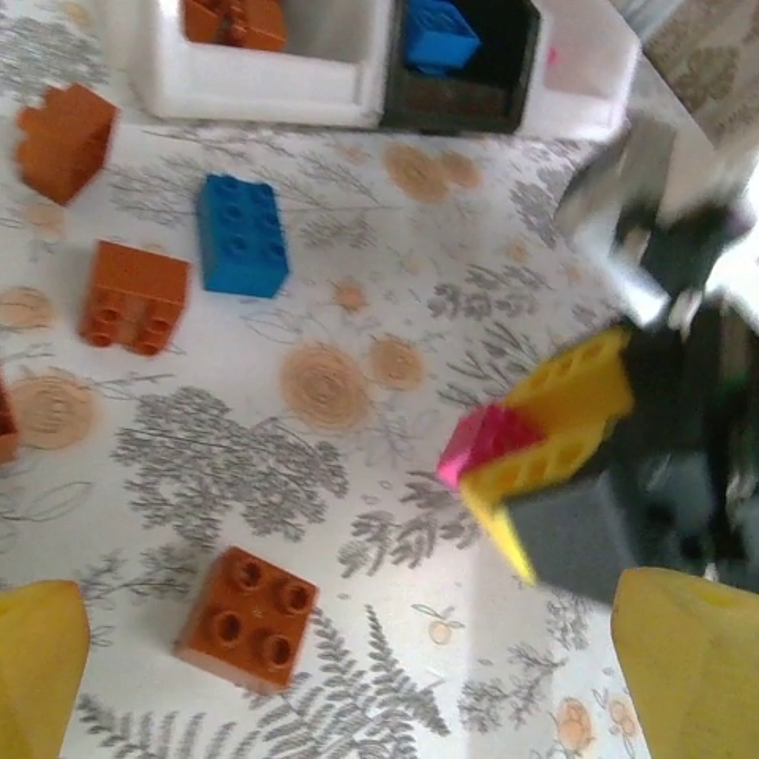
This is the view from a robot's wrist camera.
In this image, the pink brick at <495, 430> sits on the gripper's right.
The gap between the jaw tips and the orange brick at <242, 636> is about 0.09 meters.
The blue brick at <242, 241> sits 0.18 meters from the gripper's fingertips.
Moving straight along its axis, the tool tip reaches the level of the pink brick at <495, 430> after 0.12 meters.
